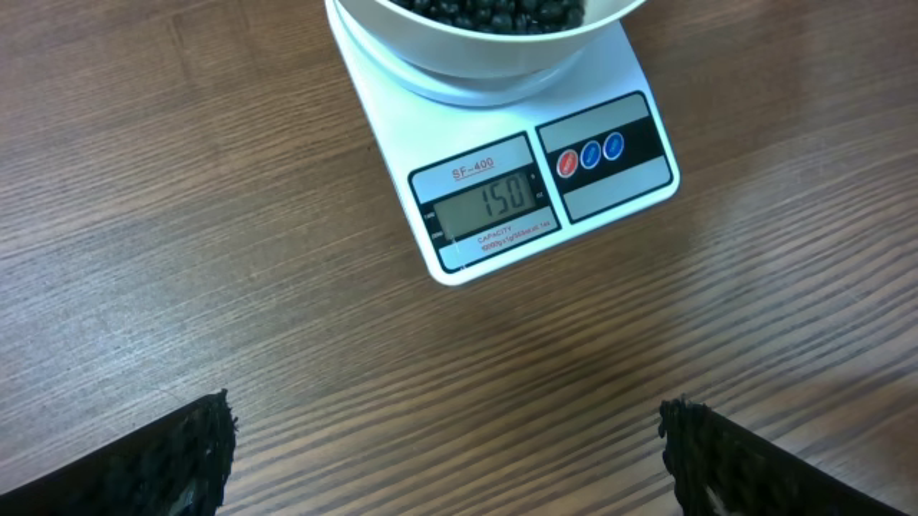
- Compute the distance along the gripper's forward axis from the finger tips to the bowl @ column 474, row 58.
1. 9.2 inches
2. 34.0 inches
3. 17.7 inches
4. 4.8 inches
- 4
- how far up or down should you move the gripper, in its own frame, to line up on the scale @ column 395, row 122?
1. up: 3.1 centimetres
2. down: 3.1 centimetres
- 1
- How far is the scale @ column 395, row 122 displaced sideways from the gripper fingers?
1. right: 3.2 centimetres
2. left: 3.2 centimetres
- 2
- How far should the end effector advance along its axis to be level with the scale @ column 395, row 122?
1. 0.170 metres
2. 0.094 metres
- 1
